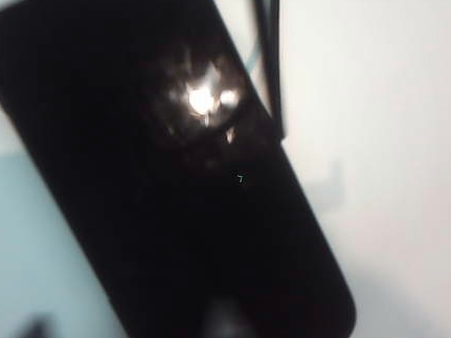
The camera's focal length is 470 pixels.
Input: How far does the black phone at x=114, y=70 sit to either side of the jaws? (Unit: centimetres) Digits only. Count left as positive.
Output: 1.3
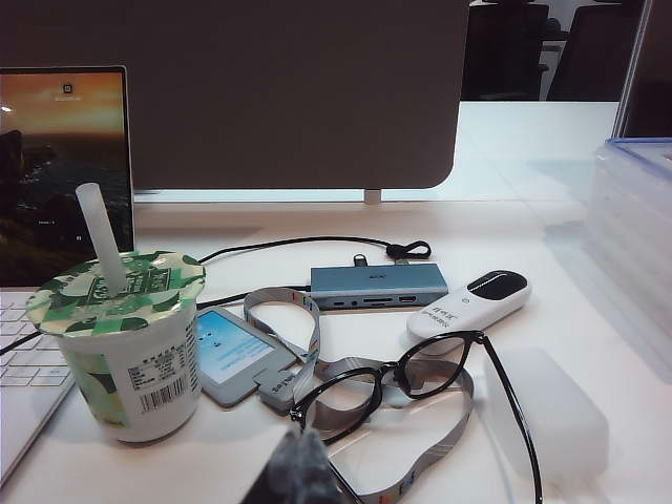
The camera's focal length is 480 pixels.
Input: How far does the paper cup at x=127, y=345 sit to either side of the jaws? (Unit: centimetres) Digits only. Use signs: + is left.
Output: 10.0
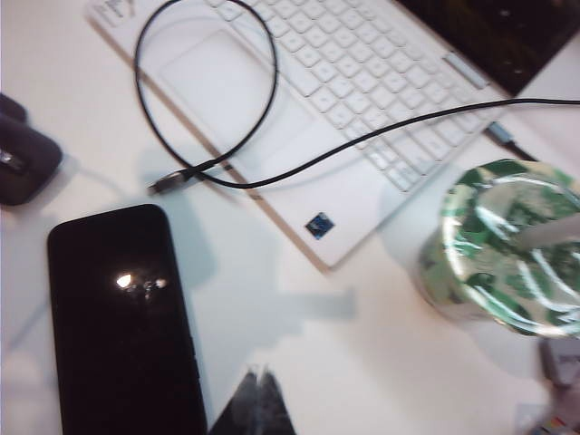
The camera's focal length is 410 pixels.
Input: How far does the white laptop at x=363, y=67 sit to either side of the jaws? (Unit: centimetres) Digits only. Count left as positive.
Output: -5.9
